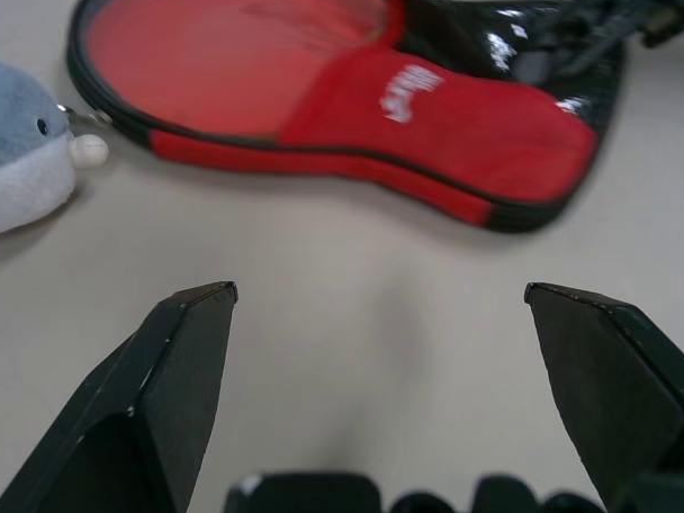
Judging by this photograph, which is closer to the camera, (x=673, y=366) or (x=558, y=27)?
(x=673, y=366)

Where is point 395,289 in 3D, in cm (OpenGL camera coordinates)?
(2.1, -1.3, -17.3)

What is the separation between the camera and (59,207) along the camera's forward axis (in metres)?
0.193

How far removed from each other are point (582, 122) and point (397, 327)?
0.131 metres

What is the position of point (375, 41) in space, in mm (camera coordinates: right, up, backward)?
(17, 113, -233)

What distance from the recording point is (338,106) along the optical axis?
7.99 inches

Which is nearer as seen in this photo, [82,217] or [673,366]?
[673,366]

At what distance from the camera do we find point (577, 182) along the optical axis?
0.192 m

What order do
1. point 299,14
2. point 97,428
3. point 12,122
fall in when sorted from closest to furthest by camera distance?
point 97,428
point 12,122
point 299,14

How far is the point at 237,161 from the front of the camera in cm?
19.6

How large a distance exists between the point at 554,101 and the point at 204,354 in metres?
0.192

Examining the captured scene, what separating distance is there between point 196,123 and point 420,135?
10.1 cm

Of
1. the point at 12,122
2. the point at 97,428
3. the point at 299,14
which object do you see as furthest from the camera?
the point at 299,14

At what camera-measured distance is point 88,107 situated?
21.5 cm

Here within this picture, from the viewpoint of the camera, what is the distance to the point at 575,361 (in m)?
0.082

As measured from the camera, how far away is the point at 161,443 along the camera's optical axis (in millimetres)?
63

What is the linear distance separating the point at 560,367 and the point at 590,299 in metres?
0.016

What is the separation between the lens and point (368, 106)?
0.202 meters

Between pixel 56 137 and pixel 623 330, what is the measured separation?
0.658 ft

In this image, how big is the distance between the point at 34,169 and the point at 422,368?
6.45 inches

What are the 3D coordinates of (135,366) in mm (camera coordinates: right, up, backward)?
(-30, -16, -64)

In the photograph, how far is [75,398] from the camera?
6.1 centimetres

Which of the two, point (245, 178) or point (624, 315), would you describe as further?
point (245, 178)
